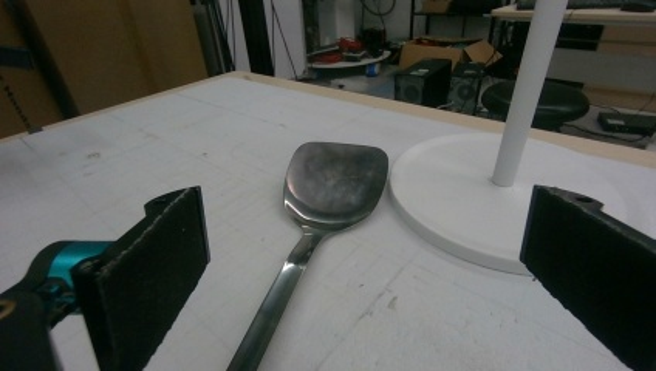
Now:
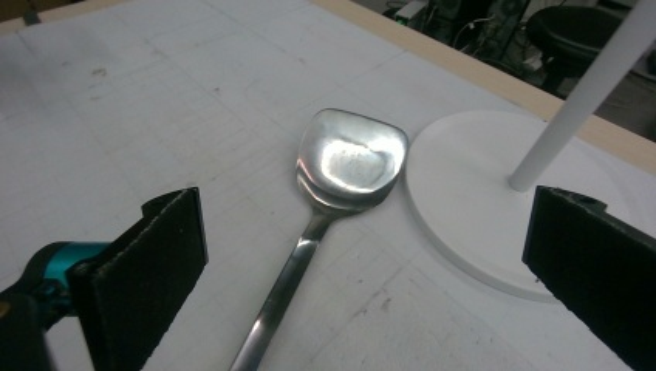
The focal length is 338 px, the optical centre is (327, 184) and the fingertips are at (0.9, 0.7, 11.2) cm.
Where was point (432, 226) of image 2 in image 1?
[426, 223]
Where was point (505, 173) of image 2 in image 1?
[486, 176]
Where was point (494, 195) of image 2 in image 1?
[481, 193]
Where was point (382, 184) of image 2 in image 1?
[369, 196]
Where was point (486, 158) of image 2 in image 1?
[465, 167]
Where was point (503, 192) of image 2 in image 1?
[489, 190]
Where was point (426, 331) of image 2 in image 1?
[442, 322]
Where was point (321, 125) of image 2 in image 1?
[302, 157]
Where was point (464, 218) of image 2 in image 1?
[457, 213]
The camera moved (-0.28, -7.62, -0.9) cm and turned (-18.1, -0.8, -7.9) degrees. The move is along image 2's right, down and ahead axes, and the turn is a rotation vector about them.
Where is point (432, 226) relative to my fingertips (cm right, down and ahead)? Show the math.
Same point in image 1: (426, 223)
Lens distortion: small
With the camera's turn undone = (426, 223) rotated by (18.1, 0.8, 7.9) degrees = (433, 129)
Parallax in y = 129 - 226 = -97 px
Pixels from centre = 129 - 184 = -55 px
Depth = (focal length * move down - pixels from centre * move ahead) / parallax = (338 * (-7.62) - (-55) * (-0.9)) / (-97) = (-2575.56 - 49.5) / (-97) = -2625.06 / (-97) = 27.1 cm
Right of the camera = (x - centre x) * depth / focal length = (432 - 327) * 27.1 / 338 = 8.4 cm
Down from the camera = (y - centre y) * depth / focal length = (226 - 184) * 27.1 / 338 = 3.4 cm
Offset = (right, down, depth) - fingertips = (8.4, 3.4, 27.1) - (0.9, 0.7, 11.2) = (7.5, 2.7, 15.9) cm
Would closing now pinch that exact spot? no
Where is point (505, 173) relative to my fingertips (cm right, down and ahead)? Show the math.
Same point in image 1: (486, 176)
Lens distortion: small
With the camera's turn undone = (486, 176) rotated by (18.1, 0.8, 7.9) degrees = (507, 89)
Parallax in y = 89 - 173 = -84 px
Pixels from centre = 89 - 184 = -95 px
Depth = (focal length * move down - pixels from centre * move ahead) / parallax = (338 * (-7.62) - (-95) * (-0.9)) / (-84) = (-2575.56 - 85.5) / (-84) = -2661.06 / (-84) = 31.7 cm
Right of the camera = (x - centre x) * depth / focal length = (505 - 327) * 31.7 / 338 = 16.7 cm
Down from the camera = (y - centre y) * depth / focal length = (173 - 184) * 31.7 / 338 = -1.0 cm
Offset = (right, down, depth) - fingertips = (16.7, -1.0, 31.7) - (0.9, 0.7, 11.2) = (15.8, -1.7, 20.5) cm
Would closing now pinch that exact spot? no
